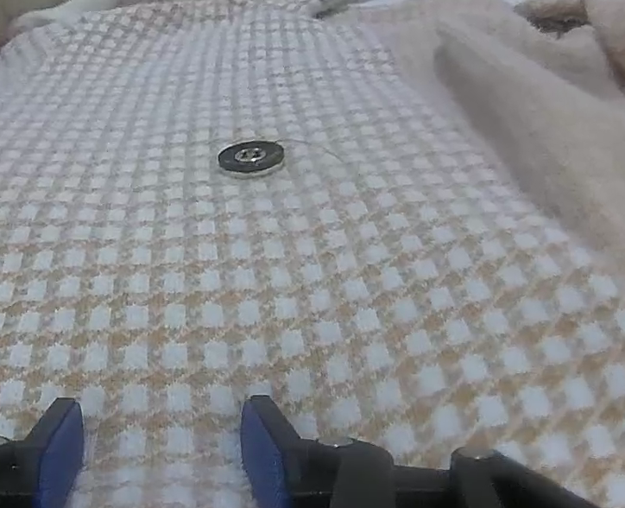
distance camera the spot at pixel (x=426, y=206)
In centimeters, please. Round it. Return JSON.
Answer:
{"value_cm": 21}
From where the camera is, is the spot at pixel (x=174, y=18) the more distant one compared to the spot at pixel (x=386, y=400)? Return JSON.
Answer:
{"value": true}
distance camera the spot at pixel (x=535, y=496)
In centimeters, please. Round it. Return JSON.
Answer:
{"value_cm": 8}
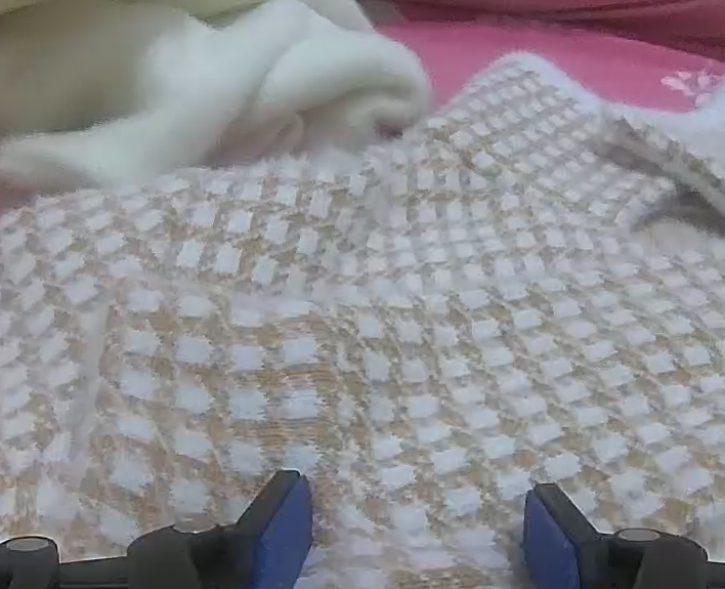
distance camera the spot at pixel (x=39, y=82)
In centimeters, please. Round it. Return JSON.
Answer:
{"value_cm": 27}
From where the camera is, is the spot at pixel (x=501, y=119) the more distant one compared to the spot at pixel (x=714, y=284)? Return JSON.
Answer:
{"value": true}
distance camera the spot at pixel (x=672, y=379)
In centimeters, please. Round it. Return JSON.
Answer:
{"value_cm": 17}
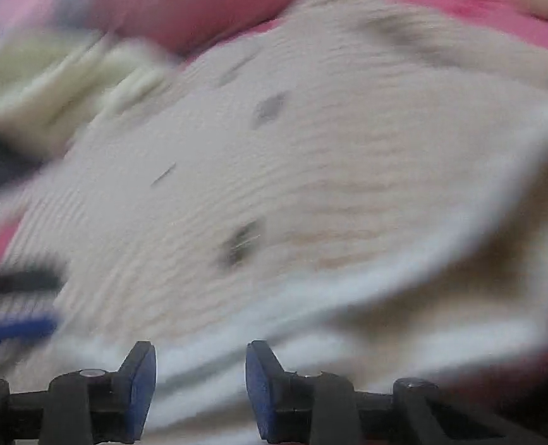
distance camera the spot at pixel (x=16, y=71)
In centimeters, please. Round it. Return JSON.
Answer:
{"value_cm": 68}
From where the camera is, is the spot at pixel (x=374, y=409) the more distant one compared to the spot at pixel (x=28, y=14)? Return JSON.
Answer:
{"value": false}
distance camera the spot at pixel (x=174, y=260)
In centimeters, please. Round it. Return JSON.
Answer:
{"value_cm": 29}
